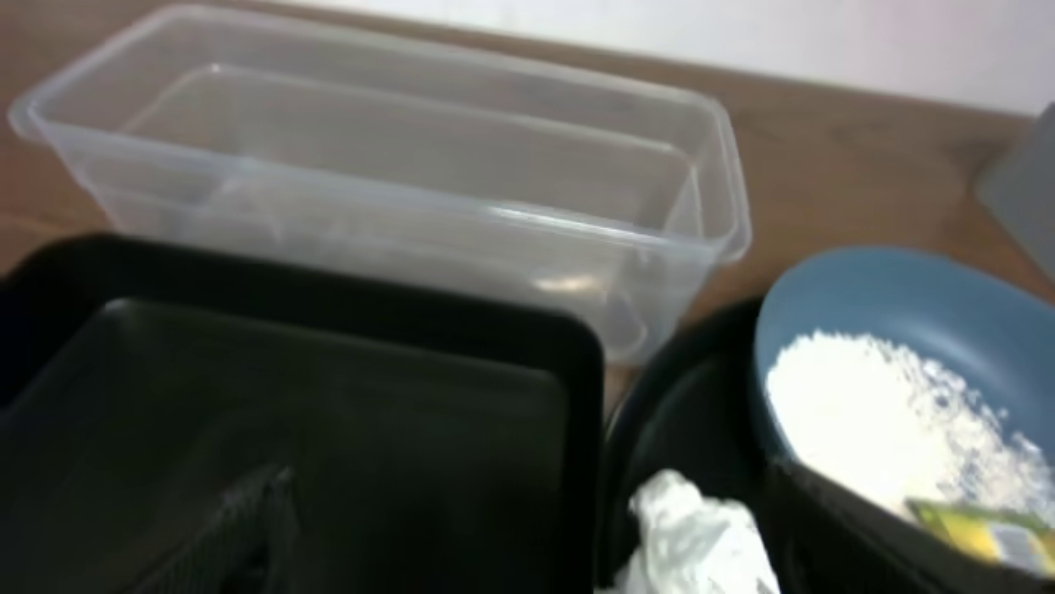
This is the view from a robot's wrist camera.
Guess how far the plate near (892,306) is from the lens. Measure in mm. 310 mm, roughly.
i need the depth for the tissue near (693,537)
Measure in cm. About 21.3 cm.
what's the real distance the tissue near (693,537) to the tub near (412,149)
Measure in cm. ~27.9 cm
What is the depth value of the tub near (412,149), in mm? Depth: 354 mm.
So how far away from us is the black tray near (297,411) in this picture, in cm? The black tray near (297,411) sits about 25.4 cm away.
